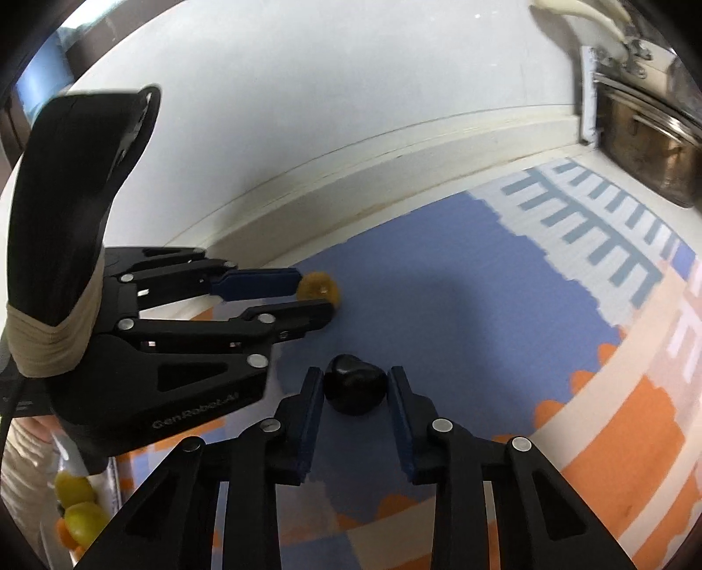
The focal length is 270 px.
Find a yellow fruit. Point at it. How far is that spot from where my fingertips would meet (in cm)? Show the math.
Where the fingertips would meet: pixel (357, 376), depth ≈ 12.9 cm
Yellow fruit: pixel (320, 287), depth ≈ 16.1 cm
Ahead = object depth − fingertip depth = 16.1 − 12.9 = 3.2 cm
Right of the fingertips ≈ -2.2 cm
Down from the fingertips ≈ -4.5 cm
Distance = √(ahead² + right² + down²) = √(3.2² + (-2.2)² + (-4.5)²) = 5.9 cm
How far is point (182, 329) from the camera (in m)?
0.086
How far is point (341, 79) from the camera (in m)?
0.155
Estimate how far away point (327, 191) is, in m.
0.206
